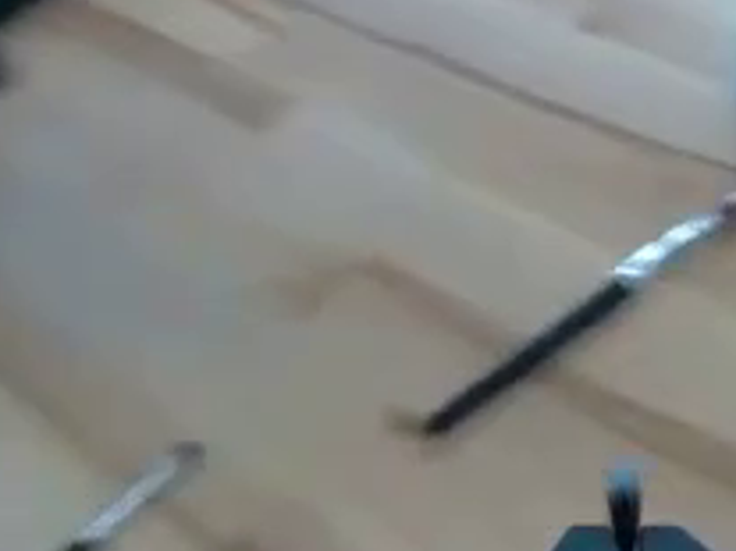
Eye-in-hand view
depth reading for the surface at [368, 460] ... 15.0 in.
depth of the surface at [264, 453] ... 15.7 in.
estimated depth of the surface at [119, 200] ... 20.4 in.
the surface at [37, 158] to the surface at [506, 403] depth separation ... 7.1 in.
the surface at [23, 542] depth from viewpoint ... 16.2 in.
